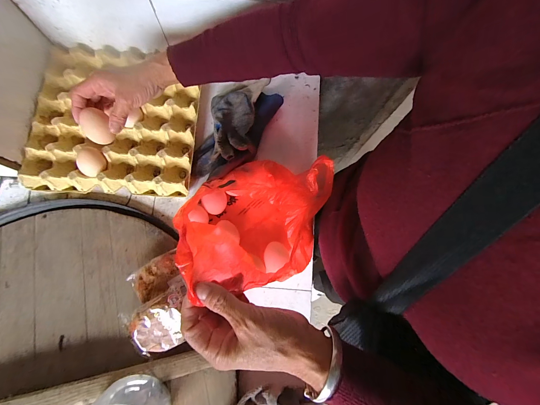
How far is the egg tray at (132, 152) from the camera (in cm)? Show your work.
Endpoints: (32, 120), (197, 120)
Real size ≈ 31.1 cm
Size in the image = 197 − 32 = 165 px
Focal length ≈ 250 px
Distance = focal length × real size / size in the image = 250 × 31.1 / 165 = 47.1 cm
